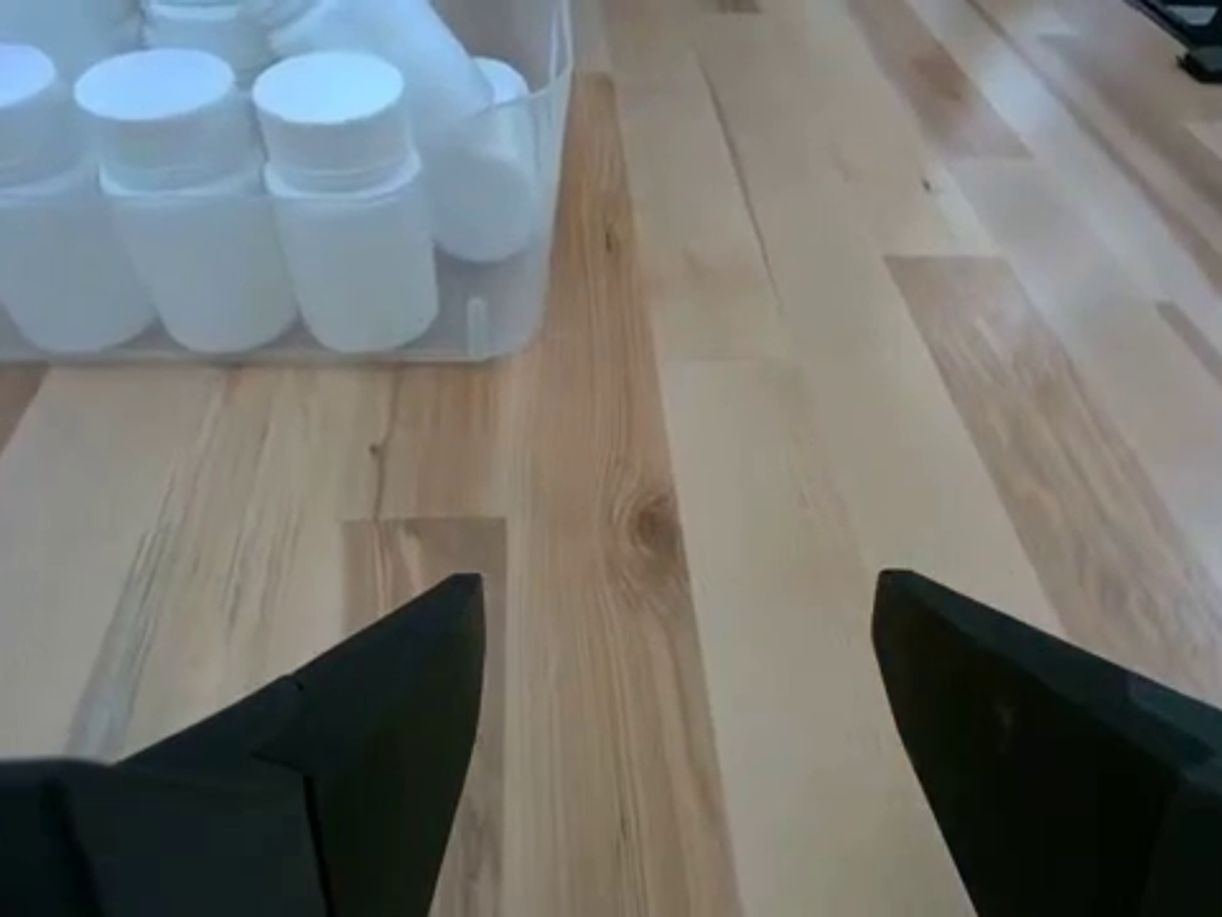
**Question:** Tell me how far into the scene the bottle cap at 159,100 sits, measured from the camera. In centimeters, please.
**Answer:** 18.7 cm

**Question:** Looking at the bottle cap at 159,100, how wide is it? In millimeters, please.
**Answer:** 34 mm

